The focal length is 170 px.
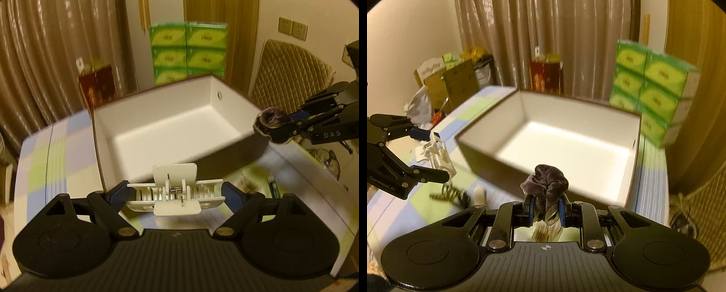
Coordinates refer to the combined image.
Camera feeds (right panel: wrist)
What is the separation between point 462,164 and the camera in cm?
42.3

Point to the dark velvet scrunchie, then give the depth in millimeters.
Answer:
[546,182], 132 millimeters

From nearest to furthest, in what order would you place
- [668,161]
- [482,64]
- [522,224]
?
[522,224]
[668,161]
[482,64]

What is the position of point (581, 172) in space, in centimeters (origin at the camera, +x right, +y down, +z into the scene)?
(8.4, 3.8, 38.0)

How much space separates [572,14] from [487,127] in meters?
1.311

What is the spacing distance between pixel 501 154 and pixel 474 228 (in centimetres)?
37.9

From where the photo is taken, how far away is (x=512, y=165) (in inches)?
9.83

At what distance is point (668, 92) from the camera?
315mm

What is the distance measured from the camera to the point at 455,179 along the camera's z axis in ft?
1.277

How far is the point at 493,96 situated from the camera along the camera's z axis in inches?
27.36

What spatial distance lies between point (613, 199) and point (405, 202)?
529 millimetres

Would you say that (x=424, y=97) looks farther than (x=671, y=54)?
Yes

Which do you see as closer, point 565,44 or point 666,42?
point 666,42

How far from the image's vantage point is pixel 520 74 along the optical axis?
1.516 m

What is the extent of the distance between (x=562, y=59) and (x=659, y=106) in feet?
3.933

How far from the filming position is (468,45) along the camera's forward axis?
1.501 m

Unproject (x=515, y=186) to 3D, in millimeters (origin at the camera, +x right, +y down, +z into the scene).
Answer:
(-56, 57, 304)

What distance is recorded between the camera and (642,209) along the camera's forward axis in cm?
29.9
